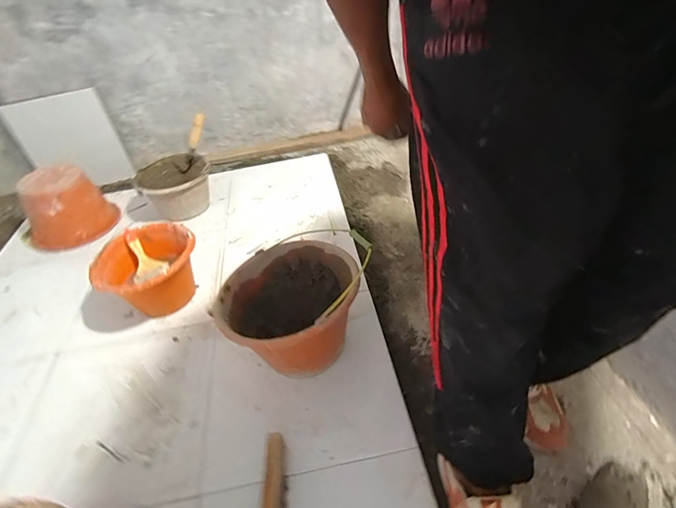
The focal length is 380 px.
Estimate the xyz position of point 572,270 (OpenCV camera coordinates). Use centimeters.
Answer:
(24.8, 1.8, 39.8)

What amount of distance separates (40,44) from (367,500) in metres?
1.966

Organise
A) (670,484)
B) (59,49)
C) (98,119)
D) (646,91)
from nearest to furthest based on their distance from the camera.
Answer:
(646,91) < (670,484) < (59,49) < (98,119)

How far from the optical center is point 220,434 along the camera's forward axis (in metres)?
0.749

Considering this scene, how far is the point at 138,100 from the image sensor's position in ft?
5.464

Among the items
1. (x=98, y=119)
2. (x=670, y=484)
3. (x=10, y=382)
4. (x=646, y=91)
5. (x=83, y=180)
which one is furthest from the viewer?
(x=98, y=119)

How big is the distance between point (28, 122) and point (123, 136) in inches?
15.36

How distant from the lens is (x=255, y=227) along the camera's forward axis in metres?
1.269

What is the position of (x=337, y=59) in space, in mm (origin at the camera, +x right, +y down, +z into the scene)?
(-4, -854, 1656)

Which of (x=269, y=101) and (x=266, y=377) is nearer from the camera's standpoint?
(x=266, y=377)

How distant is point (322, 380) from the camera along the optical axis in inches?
32.39

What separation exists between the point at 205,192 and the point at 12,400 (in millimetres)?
828

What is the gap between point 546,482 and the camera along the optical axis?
66.1 centimetres

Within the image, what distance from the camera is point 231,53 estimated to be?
5.287 ft

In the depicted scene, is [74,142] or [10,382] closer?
[10,382]

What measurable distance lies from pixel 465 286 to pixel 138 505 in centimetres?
68.4

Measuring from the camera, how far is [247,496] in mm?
657

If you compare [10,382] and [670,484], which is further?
[10,382]

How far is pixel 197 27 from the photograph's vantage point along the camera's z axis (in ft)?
5.023

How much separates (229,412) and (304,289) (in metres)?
0.303

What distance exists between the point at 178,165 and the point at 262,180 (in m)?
0.315

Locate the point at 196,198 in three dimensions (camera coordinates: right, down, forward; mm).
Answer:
(-517, -203, 1373)

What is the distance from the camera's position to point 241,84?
1.696 m
